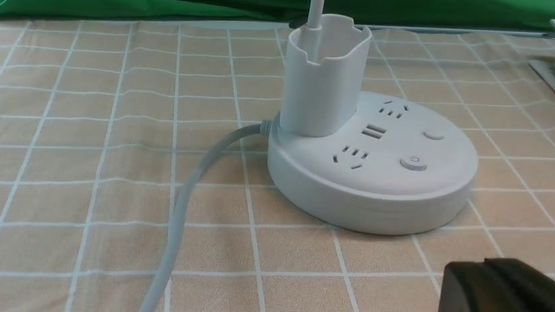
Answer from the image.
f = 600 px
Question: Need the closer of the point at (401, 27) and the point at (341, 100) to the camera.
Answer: point at (341, 100)

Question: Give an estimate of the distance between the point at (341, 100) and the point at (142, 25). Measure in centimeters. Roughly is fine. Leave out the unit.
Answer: 28

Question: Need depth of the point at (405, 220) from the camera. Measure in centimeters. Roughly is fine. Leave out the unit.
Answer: 35

